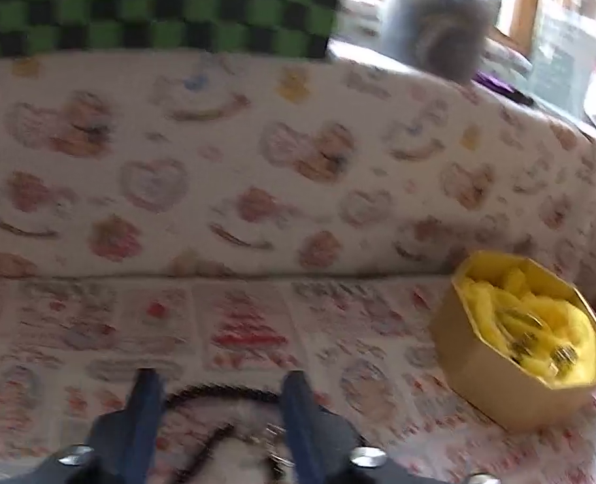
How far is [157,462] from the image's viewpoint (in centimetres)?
13.9

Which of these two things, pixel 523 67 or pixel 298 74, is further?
pixel 523 67

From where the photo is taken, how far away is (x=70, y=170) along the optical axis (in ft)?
0.601

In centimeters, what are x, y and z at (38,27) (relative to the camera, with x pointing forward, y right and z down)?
(12.0, -9.8, -9.1)

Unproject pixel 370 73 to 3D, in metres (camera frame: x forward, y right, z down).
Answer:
(0.206, 0.043, -0.092)

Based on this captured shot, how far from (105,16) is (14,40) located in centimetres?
4.0

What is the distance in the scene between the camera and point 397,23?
0.241 m

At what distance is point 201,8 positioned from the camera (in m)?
0.140

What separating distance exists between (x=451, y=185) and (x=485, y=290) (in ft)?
0.278

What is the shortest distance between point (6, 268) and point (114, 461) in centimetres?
19.7

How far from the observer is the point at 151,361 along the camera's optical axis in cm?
18.1

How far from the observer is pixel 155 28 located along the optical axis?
13.9cm

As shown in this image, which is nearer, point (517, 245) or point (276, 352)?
point (276, 352)

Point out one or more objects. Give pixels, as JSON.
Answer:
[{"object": "black beaded necklace", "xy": [214, 432]}]

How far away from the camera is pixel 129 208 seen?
0.683 feet

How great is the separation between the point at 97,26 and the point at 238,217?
0.135 m

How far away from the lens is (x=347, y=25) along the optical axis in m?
0.289

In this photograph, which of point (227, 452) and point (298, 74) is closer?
point (227, 452)
